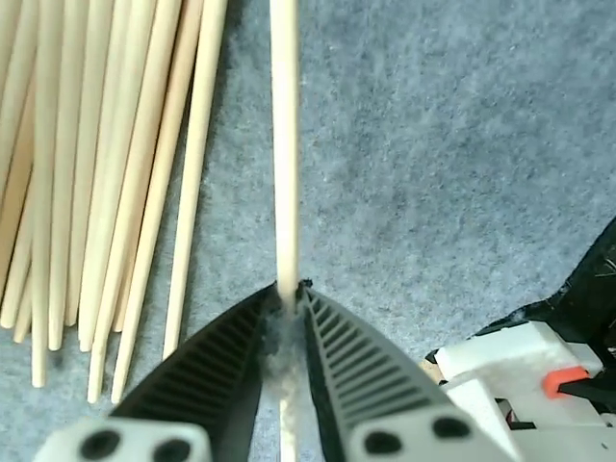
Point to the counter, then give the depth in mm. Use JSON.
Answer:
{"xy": [462, 144], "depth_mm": 154}

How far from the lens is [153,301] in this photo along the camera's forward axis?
18.7 centimetres

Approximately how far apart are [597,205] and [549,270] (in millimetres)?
35

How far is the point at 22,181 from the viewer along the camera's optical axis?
0.478 feet

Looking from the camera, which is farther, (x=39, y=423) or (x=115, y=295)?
(x=39, y=423)

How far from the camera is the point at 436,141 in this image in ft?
0.501

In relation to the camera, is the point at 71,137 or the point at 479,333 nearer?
the point at 71,137

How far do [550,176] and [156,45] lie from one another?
0.474 ft

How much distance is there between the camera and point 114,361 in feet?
0.676

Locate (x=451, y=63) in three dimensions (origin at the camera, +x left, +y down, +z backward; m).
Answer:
(-0.045, -0.053, -0.137)

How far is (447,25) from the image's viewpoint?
13.0 centimetres

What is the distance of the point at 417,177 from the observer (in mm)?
161

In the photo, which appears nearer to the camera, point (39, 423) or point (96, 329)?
point (96, 329)

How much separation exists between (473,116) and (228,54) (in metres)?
0.083

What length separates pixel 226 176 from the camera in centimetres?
15.4

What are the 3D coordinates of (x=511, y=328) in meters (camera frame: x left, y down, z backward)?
(-0.100, 0.048, -0.214)

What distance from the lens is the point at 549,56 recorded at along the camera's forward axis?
0.453ft

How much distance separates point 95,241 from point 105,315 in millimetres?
40

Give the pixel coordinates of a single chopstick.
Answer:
(284, 144)
